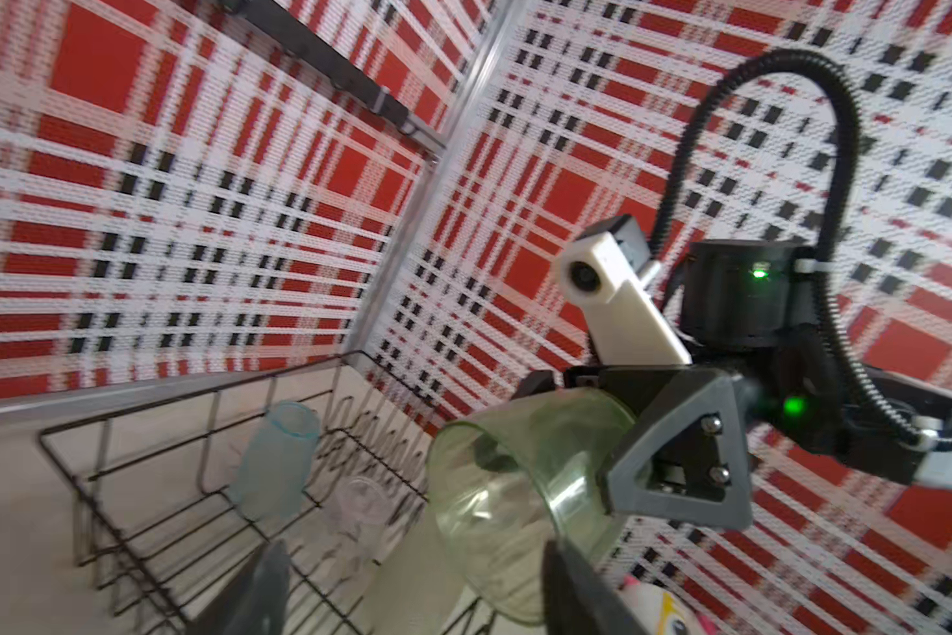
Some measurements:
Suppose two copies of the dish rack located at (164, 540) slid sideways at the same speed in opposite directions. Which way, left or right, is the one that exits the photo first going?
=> Left.
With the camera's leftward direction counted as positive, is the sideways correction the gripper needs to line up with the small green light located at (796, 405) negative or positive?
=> Negative.
